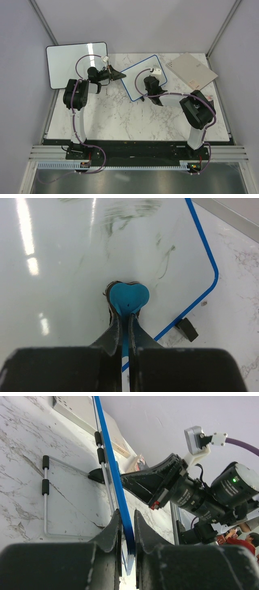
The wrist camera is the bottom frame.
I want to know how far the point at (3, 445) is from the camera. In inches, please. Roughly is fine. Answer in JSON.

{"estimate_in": 9}

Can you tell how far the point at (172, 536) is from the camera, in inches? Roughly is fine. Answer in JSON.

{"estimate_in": 24}

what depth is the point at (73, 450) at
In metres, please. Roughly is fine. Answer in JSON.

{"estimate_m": 0.37}

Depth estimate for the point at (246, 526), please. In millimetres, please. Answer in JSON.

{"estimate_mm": 1617}

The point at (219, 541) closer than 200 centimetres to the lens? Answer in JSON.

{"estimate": true}

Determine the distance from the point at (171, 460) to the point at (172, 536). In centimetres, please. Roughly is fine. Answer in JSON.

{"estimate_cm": 42}

